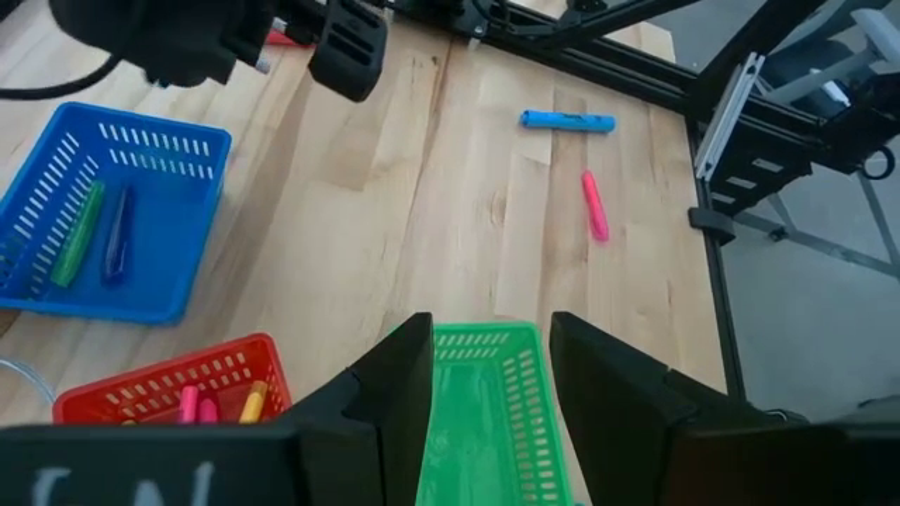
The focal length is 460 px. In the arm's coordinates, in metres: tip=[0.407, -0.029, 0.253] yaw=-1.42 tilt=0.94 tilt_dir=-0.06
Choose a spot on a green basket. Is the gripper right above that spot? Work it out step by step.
Green basket: pixel (495, 457)
Where the gripper would land: (369, 471)
Offset right in the image ≈ 0.094 m
Offset up in the image ≈ 0.012 m
Image right, in the arm's axes = (cos(yaw), sin(yaw)) = (cos(-1.42), sin(-1.42)) = (0.150, -0.989)
Image up, in the arm's axes = (-sin(yaw), cos(yaw)) = (0.989, 0.150)
Move = offset right * image right + offset up * image up = 0.094 * (0.150, -0.989) + 0.012 * (0.989, 0.150) = (0.026, -0.091) m
Goal = tip + move = (0.407, -0.029) + (0.026, -0.091) = (0.433, -0.120) m
Length of the move = sqrt(0.026^2 + (-0.091)^2) = 0.095 m
Lined up (within 0.02 m)? 0.095 >= 0.02, so no
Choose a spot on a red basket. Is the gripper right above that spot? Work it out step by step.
Red basket: pixel (135, 395)
Where the gripper would land: (369, 471)
Offset right in the image ≈ -0.148 m
Offset up in the image ≈ 0.032 m
Image right, in the arm's axes = (cos(yaw), sin(yaw)) = (cos(-1.42), sin(-1.42)) = (0.150, -0.989)
Image up, in the arm's axes = (-sin(yaw), cos(yaw)) = (0.989, 0.150)
Move = offset right * image right + offset up * image up = -0.148 * (0.150, -0.989) + 0.032 * (0.989, 0.150) = (0.009, 0.151) m
Goal = tip + move = (0.407, -0.029) + (0.009, 0.151) = (0.416, 0.122) m
Length of the move = sqrt(0.009^2 + 0.151^2) = 0.151 m
Lined up (within 0.02 m)? 0.151 >= 0.02, so no
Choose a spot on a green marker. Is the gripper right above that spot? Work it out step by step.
Green marker: pixel (71, 259)
Where the gripper would land: (369, 471)
Offset right in the image ≈ -0.224 m
Offset up in the image ≈ 0.125 m
Image right, in the arm's axes = (cos(yaw), sin(yaw)) = (cos(-1.42), sin(-1.42)) = (0.150, -0.989)
Image up, in the arm's axes = (-sin(yaw), cos(yaw)) = (0.989, 0.150)
Move = offset right * image right + offset up * image up = -0.224 * (0.150, -0.989) + 0.125 * (0.989, 0.150) = (0.090, 0.240) m
Goal = tip + move = (0.407, -0.029) + (0.090, 0.240) = (0.497, 0.211) m
Length of the move = sqrt(0.090^2 + 0.240^2) = 0.256 m
Lined up (within 0.02 m)? 0.256 >= 0.02, so no
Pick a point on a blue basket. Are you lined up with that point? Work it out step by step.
Blue basket: pixel (120, 148)
Where the gripper would land: (369, 471)
Offset right in the image ≈ -0.219 m
Offset up in the image ≈ 0.215 m
Image right, in the arm's axes = (cos(yaw), sin(yaw)) = (cos(-1.42), sin(-1.42)) = (0.150, -0.989)
Image up, in the arm's axes = (-sin(yaw), cos(yaw)) = (0.989, 0.150)
Move = offset right * image right + offset up * image up = -0.219 * (0.150, -0.989) + 0.215 * (0.989, 0.150) = (0.180, 0.249) m
Goal = tip + move = (0.407, -0.029) + (0.180, 0.249) = (0.587, 0.220) m
Length of the move = sqrt(0.180^2 + 0.249^2) = 0.307 m
Lined up (within 0.02 m)? 0.307 >= 0.02, so no
